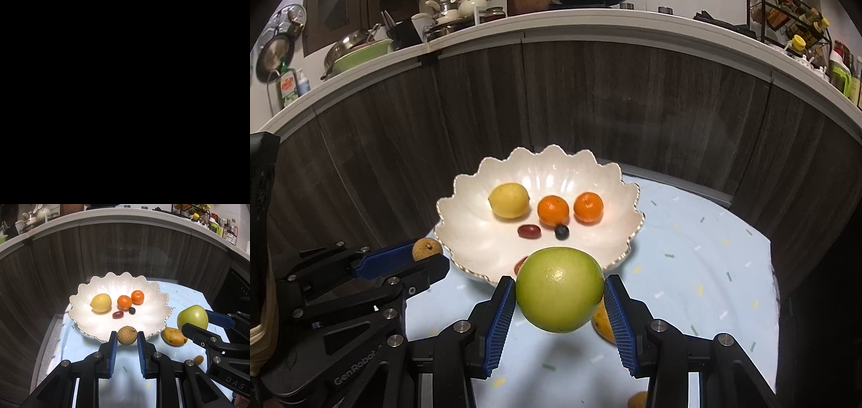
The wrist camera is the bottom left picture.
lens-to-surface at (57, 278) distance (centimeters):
59.4
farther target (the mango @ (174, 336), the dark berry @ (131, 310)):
dark berry
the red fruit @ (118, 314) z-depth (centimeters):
30.3
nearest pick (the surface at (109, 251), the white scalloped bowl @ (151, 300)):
white scalloped bowl @ (151, 300)
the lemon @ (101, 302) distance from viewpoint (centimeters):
29.3
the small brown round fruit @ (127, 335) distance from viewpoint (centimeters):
10.9
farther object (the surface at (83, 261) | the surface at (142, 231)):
surface at (83, 261)
